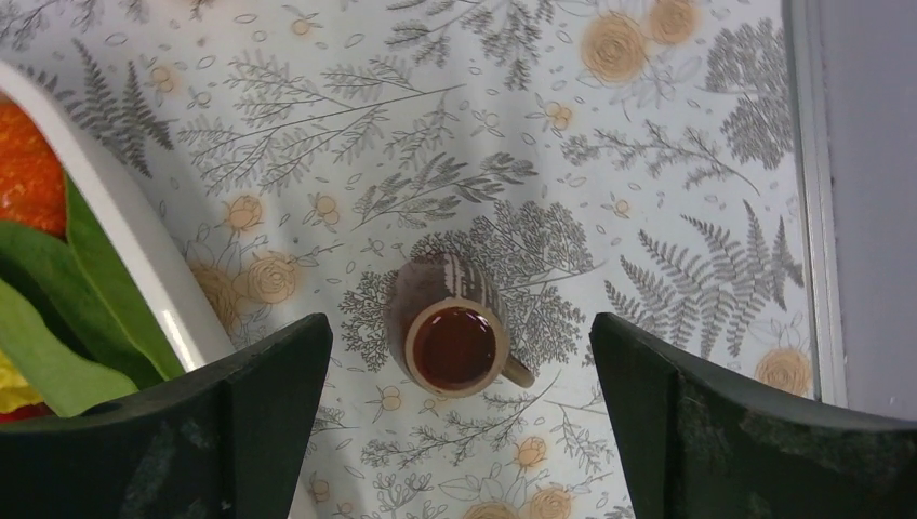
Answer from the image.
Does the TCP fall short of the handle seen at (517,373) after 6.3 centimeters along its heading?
No
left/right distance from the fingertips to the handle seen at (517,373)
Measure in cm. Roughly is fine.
3 centimeters right
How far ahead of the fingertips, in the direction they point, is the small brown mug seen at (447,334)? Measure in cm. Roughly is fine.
About 2 centimeters
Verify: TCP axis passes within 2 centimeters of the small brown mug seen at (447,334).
No
